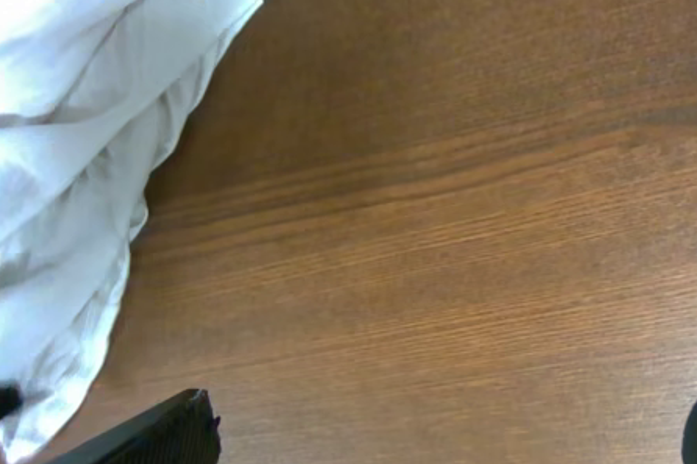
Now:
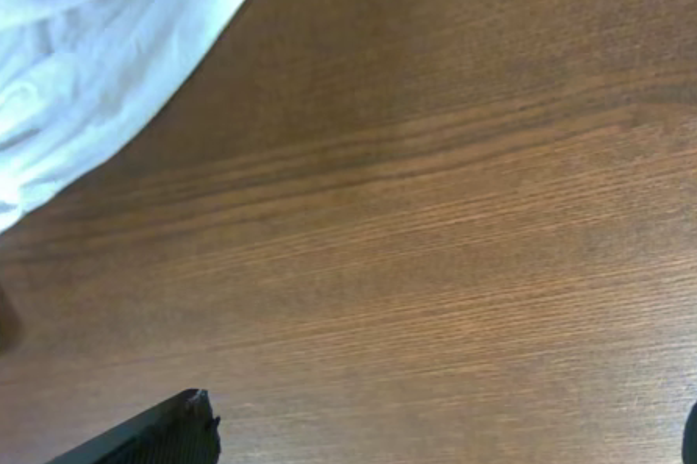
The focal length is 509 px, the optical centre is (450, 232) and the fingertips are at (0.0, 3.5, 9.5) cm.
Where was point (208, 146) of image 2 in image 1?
[228, 171]
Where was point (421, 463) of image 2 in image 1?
out of view
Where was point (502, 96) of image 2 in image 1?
[506, 120]
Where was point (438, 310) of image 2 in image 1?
[447, 325]
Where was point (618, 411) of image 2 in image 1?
[624, 423]
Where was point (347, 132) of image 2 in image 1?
[360, 156]
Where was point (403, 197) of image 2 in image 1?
[414, 217]
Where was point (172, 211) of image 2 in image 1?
[194, 234]
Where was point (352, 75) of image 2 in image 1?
[364, 104]
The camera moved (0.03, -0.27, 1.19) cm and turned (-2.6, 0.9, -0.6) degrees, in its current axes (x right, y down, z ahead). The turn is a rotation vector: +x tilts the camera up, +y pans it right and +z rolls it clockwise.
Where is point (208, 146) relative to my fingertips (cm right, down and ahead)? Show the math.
In image 1: (228, 171)
Lens distortion: small
With the camera's turn undone = (228, 171) rotated by (2.6, -0.9, 0.6) degrees = (218, 145)
Disparity in x = 218 - 208 = 10 px
Pixels from centre = 218 - 450 = -232 px
Depth = (focal length · move right - pixels from centre · move ahead) / disparity = (509 · 0.03 - (-232) · 1.19) / 10 = (15.27 - (-276.08)) / 10 = 291.35 / 10 = 29.1 cm
Right of the camera = (x - centre x) · depth / focal length = (208 - 450) · 29.1 / 509 = -13.8 cm
Down from the camera = (y - centre y) · depth / focal length = (146 - 232) · 29.1 / 509 = -4.9 cm
From the fingertips = (right, down, depth) - fingertips = (-13.8, -4.9, 29.1) - (0.0, 3.5, 9.5) = (-13.8, -8.4, 19.6) cm
Would the fingertips close on that exact spot? no
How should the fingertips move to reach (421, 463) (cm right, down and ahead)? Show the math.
In image 1: out of view, so can't triangulate
Estimated depth ≈ 27.1 cm
Right of the camera = (x - centre x) · depth / focal length = (421 - 450) · 27.1 / 509 = -1.5 cm
Down from the camera = (y - centre y) · depth / focal length = (463 - 232) · 27.1 / 509 = 12.3 cm
From the fingertips = (right, down, depth) - fingertips = (-1.5, 12.3, 27.1) - (0.0, 3.5, 9.5) = (-1.5, 8.8, 17.6) cm
Would the fingertips close on that exact spot? no
